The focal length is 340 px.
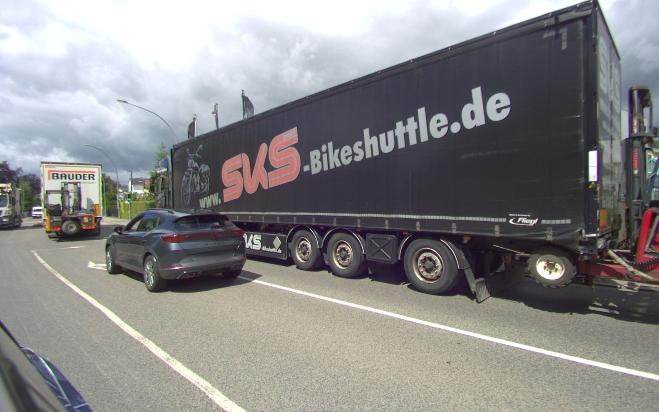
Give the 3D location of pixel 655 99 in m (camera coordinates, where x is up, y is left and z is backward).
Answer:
(1.42, -4.58, -4.74)

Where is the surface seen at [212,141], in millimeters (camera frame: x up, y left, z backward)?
(2037, 3745, -11424)

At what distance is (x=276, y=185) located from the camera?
9.01 meters

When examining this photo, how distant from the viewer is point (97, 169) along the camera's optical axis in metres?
17.9

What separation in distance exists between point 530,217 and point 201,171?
10239mm

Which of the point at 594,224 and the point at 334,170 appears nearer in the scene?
the point at 594,224

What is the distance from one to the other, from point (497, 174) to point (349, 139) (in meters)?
3.00

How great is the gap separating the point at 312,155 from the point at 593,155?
5082 millimetres

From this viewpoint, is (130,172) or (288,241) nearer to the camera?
(288,241)

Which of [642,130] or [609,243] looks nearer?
[609,243]

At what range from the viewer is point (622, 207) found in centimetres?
449

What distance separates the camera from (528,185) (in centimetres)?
468

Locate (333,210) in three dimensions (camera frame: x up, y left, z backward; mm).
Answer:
(-115, -197, -7355)

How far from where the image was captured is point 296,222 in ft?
26.8

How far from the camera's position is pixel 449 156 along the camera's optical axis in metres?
5.43

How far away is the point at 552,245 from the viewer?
4.54 meters

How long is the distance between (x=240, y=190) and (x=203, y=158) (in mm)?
2701

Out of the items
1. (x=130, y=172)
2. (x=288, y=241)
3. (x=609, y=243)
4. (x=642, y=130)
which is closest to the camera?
(x=609, y=243)

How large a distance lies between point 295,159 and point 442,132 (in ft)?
12.4

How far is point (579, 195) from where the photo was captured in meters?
4.25

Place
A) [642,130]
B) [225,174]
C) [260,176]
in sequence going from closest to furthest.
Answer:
[642,130], [260,176], [225,174]

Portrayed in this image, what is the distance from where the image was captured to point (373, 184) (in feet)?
21.6

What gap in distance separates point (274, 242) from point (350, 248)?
97.2 inches
